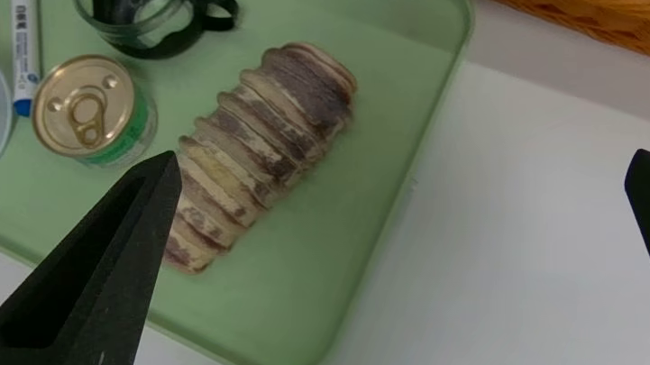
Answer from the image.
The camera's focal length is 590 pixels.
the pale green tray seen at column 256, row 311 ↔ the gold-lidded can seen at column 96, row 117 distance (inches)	5.9
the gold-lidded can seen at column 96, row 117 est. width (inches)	2.9
